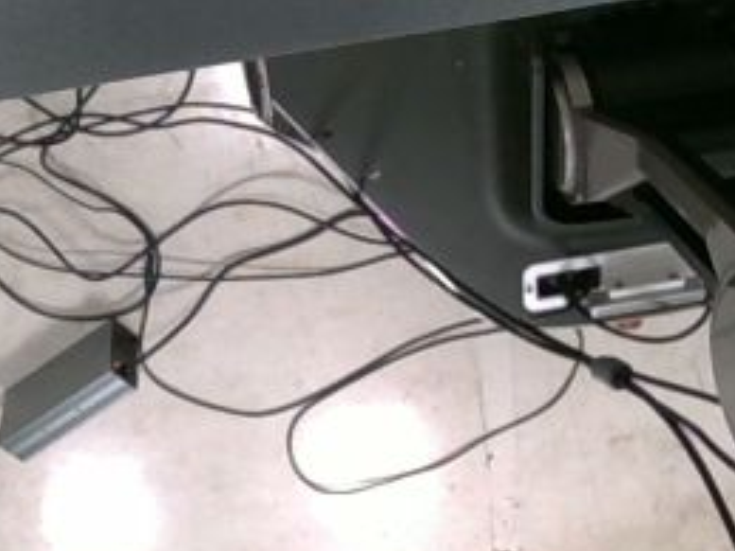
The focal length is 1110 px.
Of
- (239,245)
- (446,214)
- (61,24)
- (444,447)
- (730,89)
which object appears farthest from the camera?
(444,447)

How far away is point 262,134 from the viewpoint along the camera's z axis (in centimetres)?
126.6

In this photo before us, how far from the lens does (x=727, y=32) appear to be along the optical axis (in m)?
0.878

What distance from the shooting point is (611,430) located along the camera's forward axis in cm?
168.9

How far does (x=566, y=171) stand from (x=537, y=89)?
0.232 ft

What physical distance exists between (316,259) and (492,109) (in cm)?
52.5

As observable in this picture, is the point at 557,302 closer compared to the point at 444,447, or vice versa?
the point at 557,302

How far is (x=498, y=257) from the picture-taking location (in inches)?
39.75

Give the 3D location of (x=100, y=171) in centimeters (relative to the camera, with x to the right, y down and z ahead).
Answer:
(-31.1, -12.1, 126.7)

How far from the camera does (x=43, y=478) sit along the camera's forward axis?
159.2 centimetres

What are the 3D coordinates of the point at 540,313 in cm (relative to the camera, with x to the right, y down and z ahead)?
(16.1, 3.6, 106.1)

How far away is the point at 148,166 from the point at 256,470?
0.565m

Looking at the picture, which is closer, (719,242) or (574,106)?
(719,242)

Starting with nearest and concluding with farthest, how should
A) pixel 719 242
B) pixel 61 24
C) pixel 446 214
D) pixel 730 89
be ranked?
pixel 61 24, pixel 719 242, pixel 730 89, pixel 446 214

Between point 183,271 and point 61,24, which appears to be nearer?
point 61,24

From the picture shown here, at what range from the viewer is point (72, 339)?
4.673 feet

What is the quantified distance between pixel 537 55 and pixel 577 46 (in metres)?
0.031

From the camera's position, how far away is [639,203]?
2.734ft

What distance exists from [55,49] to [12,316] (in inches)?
48.95

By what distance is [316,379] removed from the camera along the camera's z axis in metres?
1.535

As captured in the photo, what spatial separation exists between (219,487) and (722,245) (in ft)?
3.727

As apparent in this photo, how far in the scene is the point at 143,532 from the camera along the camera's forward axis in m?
1.702

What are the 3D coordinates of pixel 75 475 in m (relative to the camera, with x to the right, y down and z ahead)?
(-0.432, 0.295, 1.597)
